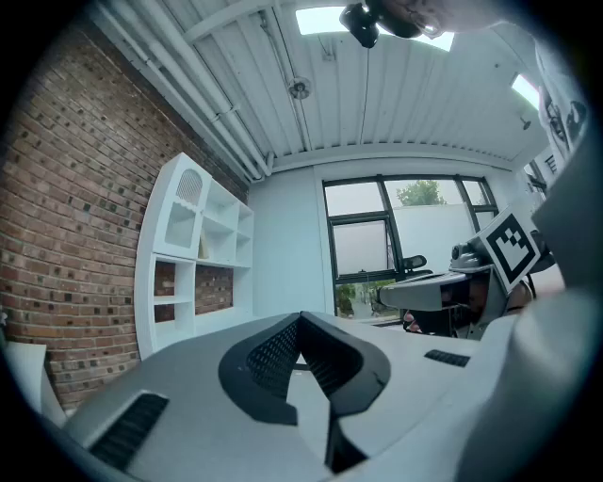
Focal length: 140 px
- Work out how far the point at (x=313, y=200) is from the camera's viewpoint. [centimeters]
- 183.6 centimeters
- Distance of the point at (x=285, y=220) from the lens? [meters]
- 1.831 meters
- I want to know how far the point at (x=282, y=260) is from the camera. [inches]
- 67.3 inches
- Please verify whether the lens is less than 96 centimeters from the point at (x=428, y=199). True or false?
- false
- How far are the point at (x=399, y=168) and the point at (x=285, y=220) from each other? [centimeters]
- 192.8 centimeters
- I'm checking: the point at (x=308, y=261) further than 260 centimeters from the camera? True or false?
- false
